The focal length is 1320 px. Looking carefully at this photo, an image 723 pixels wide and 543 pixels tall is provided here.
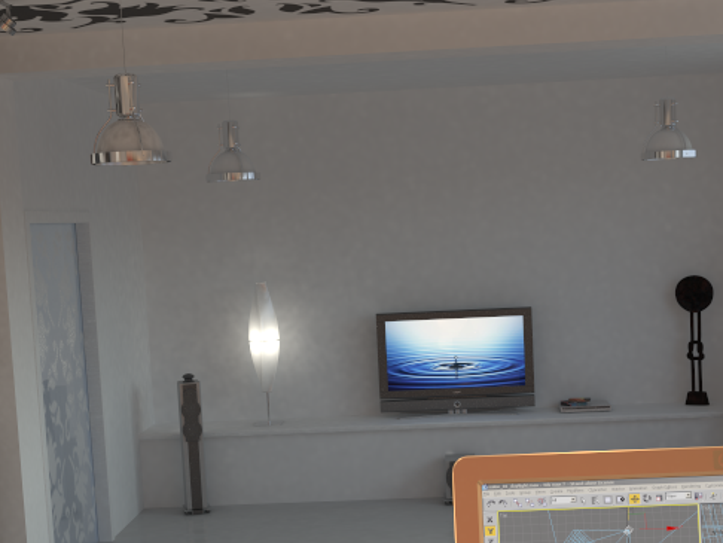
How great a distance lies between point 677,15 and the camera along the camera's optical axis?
7.27 m

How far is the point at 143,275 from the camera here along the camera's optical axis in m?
11.8

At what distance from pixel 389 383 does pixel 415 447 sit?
2.17ft

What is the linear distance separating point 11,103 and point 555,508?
722 centimetres

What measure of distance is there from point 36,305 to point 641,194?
5.39 m

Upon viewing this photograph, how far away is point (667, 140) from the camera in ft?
29.4

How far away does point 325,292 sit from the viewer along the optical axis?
38.7ft

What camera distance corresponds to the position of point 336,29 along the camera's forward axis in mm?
7396

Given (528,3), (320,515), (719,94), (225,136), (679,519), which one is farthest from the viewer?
(719,94)

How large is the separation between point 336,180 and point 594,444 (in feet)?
10.5

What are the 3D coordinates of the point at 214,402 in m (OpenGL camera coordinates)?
(-1.32, -1.18, -11.89)

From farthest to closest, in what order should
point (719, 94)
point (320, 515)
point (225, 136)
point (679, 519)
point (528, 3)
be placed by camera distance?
point (719, 94)
point (320, 515)
point (225, 136)
point (528, 3)
point (679, 519)

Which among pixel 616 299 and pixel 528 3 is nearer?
pixel 528 3

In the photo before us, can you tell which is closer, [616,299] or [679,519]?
[679,519]

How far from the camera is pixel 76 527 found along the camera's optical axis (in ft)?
31.6

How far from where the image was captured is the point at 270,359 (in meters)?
11.5

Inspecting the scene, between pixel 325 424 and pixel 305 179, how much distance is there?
7.15ft

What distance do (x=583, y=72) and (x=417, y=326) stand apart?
8.41ft

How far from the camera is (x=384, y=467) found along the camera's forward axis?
11209mm

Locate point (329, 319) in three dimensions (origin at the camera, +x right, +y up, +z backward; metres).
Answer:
(-0.28, -0.43, -11.79)

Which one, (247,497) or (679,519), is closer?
(679,519)

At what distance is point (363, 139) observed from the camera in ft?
38.4

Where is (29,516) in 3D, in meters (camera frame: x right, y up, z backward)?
(-1.95, -1.44, -7.70)
